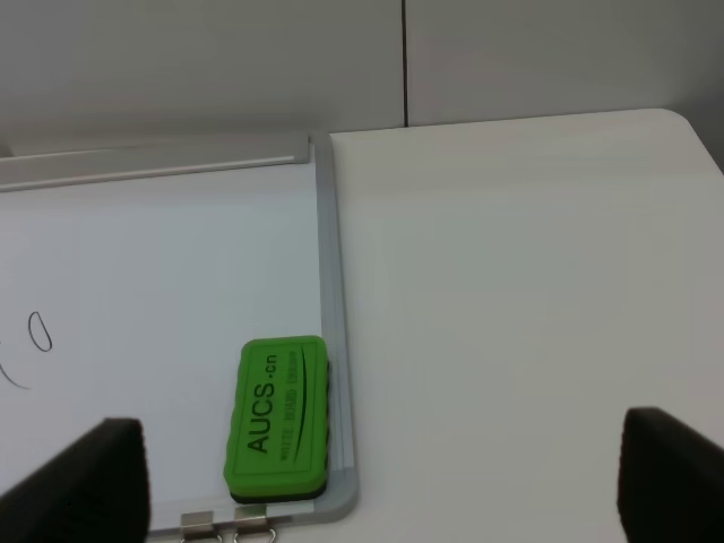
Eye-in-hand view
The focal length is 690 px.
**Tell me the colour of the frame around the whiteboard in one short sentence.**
The whiteboard's frame is grey.

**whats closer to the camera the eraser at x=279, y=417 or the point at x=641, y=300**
eraser at x=279, y=417

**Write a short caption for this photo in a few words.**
Eraser resting on a small whiteboard

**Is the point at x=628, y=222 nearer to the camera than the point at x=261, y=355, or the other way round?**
point at x=261, y=355

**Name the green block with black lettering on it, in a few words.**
A whiteboard eraser

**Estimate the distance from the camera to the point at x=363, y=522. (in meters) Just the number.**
0.398

